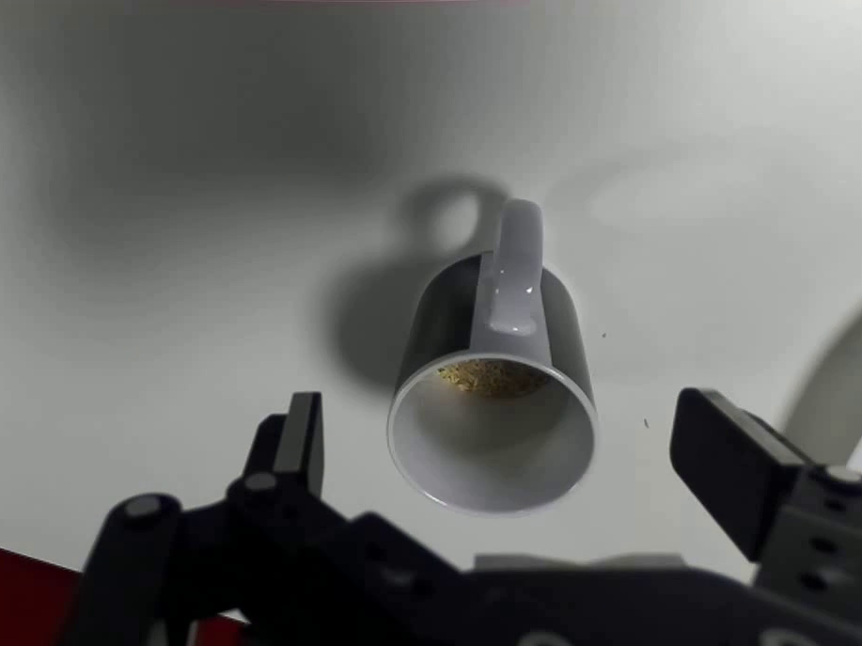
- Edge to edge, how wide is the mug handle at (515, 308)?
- 1.9 cm
